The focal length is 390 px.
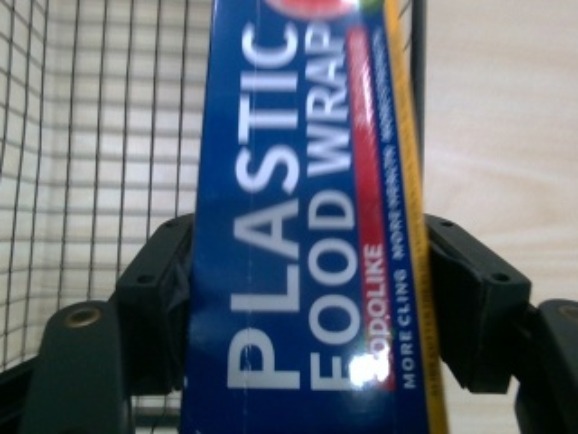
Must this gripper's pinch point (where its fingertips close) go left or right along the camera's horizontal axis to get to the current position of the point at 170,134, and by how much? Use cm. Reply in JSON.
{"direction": "left", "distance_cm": 6.1}

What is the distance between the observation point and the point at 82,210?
0.182 meters

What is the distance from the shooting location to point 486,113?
0.208 m

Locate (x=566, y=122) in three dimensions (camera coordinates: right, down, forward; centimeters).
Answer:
(14.6, -5.0, 21.3)

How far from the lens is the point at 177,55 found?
0.620ft

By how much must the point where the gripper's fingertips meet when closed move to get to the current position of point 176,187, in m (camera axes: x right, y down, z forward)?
(-0.058, -0.022, 0.074)

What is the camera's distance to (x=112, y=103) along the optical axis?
0.606 feet

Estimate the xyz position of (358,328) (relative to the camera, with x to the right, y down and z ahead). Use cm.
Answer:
(1.3, 2.0, 7.3)

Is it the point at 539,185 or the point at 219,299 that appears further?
the point at 539,185

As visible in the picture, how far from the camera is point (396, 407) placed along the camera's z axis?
0.069 metres

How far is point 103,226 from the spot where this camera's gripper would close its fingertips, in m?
0.116

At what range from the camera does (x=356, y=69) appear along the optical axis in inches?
3.48

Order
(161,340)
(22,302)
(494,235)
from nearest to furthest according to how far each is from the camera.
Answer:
(161,340), (22,302), (494,235)

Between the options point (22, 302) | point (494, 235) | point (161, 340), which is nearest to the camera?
point (161, 340)

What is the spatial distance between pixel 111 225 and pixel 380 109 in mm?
146

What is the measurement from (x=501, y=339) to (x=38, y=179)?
0.638ft

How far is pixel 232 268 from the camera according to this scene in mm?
76

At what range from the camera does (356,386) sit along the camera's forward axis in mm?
70

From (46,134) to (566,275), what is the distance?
0.270m

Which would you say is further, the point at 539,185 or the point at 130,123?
the point at 539,185

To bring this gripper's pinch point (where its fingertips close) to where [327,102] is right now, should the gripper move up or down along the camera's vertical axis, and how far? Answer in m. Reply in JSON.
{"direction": "up", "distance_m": 0.033}

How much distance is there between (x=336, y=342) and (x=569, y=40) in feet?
0.762

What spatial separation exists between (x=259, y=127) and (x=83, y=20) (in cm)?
15.6

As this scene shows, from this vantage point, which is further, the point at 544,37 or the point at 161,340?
the point at 544,37

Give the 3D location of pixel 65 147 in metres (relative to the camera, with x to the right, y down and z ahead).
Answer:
(-0.107, -0.033, 0.181)

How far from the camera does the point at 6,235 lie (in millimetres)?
176

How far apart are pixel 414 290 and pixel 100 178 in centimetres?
16.1
